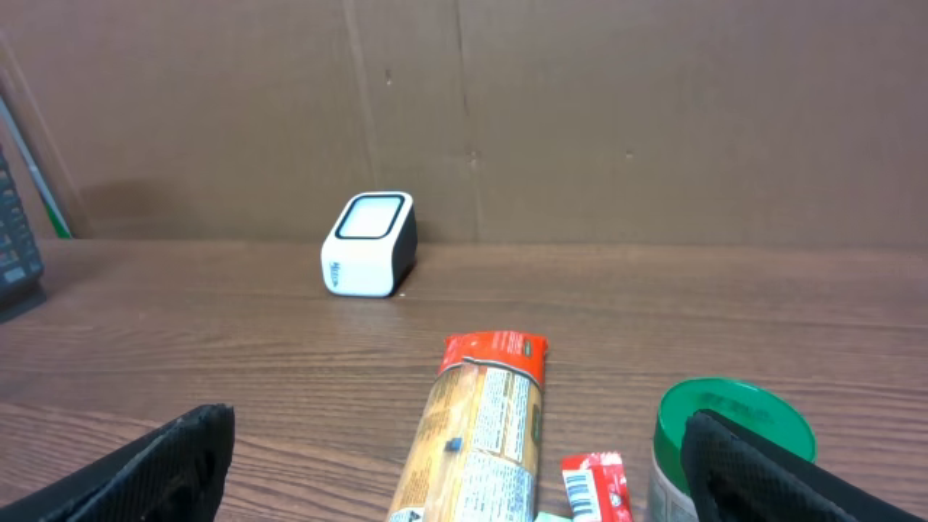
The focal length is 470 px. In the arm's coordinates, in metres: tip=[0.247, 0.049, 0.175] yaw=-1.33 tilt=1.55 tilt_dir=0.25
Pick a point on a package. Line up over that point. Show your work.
Package: at (469, 476)
Going straight down, the gripper lands: below the picture
Error right in the picture ≈ -0.011 m
Error up in the picture ≈ 0.116 m
Picture right, in the arm's axes = (cos(yaw), sin(yaw)) = (cos(-1.33), sin(-1.33)) = (0.238, -0.971)
Picture up, in the arm's axes = (-sin(yaw), cos(yaw)) = (0.971, 0.238)
Move = error right * picture right + error up * picture up = -0.011 * (0.238, -0.971) + 0.116 * (0.971, 0.238) = (0.110, 0.038) m
Target = tip + move = (0.247, 0.049) + (0.110, 0.038) = (0.357, 0.087) m
Distance to move = sqrt(0.110^2 + 0.038^2) = 0.116 m
Lined up before moving (within 0.02 m)? 0.116 >= 0.02, so no
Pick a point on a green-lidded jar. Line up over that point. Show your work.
Green-lidded jar: at (732, 398)
Going straight down, the gripper lands: below the picture
Error right in the picture ≈ 0.125 m
Error up in the picture ≈ 0.111 m
Picture right, in the arm's axes = (cos(yaw), sin(yaw)) = (cos(-1.33), sin(-1.33)) = (0.238, -0.971)
Picture up, in the arm's axes = (-sin(yaw), cos(yaw)) = (0.971, 0.238)
Move = error right * picture right + error up * picture up = 0.125 * (0.238, -0.971) + 0.111 * (0.971, 0.238) = (0.138, -0.095) m
Target = tip + move = (0.247, 0.049) + (0.138, -0.095) = (0.385, -0.046) m
Distance to move = sqrt(0.138^2 + (-0.095)^2) = 0.168 m
Lined up before moving (within 0.02 m)? 0.168 >= 0.02, so no
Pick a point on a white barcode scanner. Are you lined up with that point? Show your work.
White barcode scanner: at (369, 247)
Going straight down, the gripper lands: below the picture
Error right in the picture ≈ -0.119 m
Error up in the picture ≈ 0.408 m
Picture right, in the arm's axes = (cos(yaw), sin(yaw)) = (cos(-1.33), sin(-1.33)) = (0.238, -0.971)
Picture up, in the arm's axes = (-sin(yaw), cos(yaw)) = (0.971, 0.238)
Move = error right * picture right + error up * picture up = -0.119 * (0.238, -0.971) + 0.408 * (0.971, 0.238) = (0.368, 0.213) m
Target = tip + move = (0.247, 0.049) + (0.368, 0.213) = (0.615, 0.262) m
Distance to move = sqrt(0.368^2 + 0.213^2) = 0.425 m
Lined up (within 0.02 m)? 0.425 >= 0.02, so no
